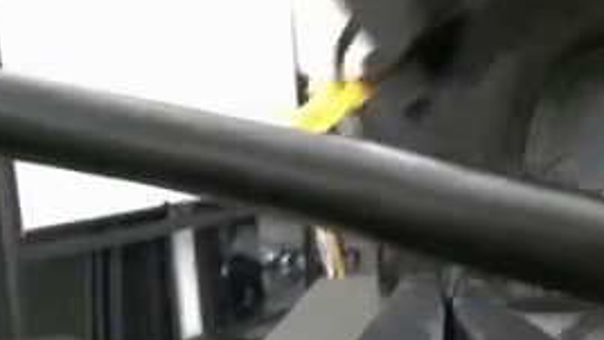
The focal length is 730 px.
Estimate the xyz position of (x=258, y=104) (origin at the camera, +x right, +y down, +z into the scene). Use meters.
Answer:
(-0.174, -0.276, 3.135)

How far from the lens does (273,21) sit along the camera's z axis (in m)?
3.153

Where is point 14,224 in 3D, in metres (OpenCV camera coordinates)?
(-0.931, 0.179, 2.483)

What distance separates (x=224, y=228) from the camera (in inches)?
136.72

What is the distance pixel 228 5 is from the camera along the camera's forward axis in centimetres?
300.5

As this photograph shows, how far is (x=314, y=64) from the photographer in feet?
10.745

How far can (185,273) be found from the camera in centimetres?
328.3

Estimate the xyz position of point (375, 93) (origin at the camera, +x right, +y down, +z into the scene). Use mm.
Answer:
(18, -18, 173)

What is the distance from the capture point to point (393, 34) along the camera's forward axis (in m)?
0.156

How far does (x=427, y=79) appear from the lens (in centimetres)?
16.2

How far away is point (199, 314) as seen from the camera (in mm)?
3341

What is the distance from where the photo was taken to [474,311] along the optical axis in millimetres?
87
